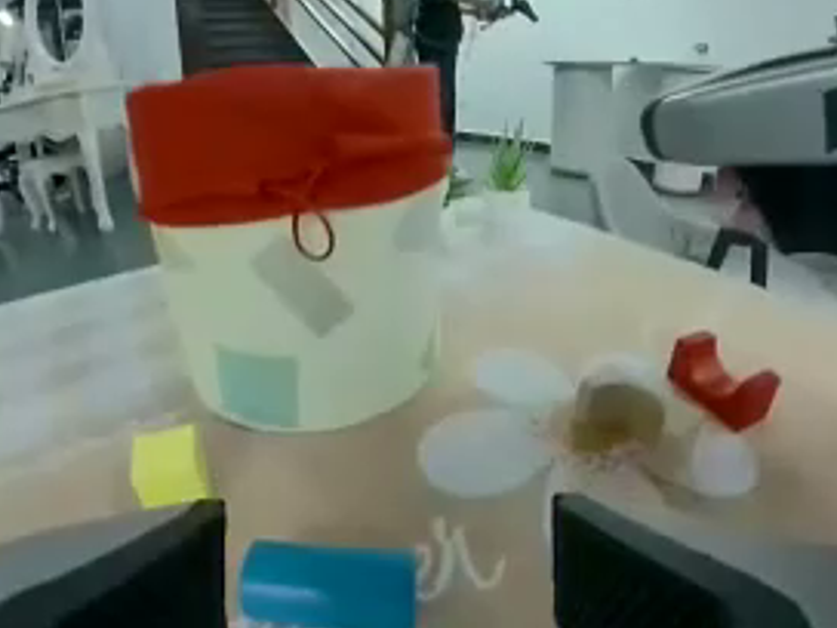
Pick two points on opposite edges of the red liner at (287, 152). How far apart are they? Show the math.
True size ≈ 6.3 cm
Opposite edges: (282, 65), (292, 218)
Size in the image = √((292 − 282)² + (218 − 65)²) = 153 px
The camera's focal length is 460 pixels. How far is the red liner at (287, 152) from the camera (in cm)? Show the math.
Distance from the camera = focal length × true size / size in the image = 460 × 6.3 / 153 = 18.9 cm
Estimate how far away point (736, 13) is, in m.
2.133
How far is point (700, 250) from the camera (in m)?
0.972
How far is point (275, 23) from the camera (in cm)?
414.9
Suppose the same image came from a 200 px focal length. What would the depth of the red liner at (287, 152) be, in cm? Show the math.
Distance from the camera = focal length × true size / size in the image = 200 × 6.3 / 153 = 8.2 cm
